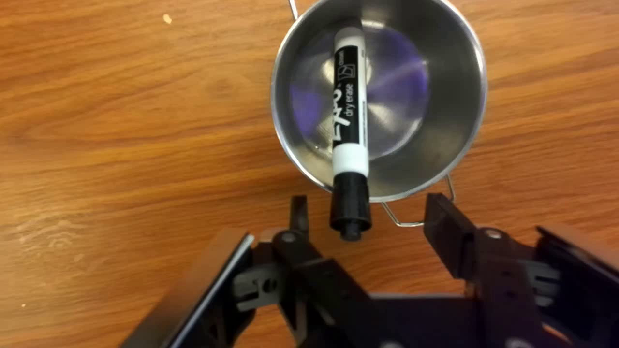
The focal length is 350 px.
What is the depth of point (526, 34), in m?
0.215
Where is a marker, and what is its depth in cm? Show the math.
Location: (350, 102)
Opposite edges: (333, 134), (367, 133)
Size in pixels = √((367 - 333)² + (134 - 133)²) = 34 px
Physical size ≈ 1.6 cm
Depth = focal length · physical size / size in pixels = 350 · 1.6 / 34 = 16.5 cm
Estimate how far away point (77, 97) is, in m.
0.225
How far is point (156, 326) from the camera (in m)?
0.083
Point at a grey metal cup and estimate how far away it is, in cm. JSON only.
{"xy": [455, 92], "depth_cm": 17.6}
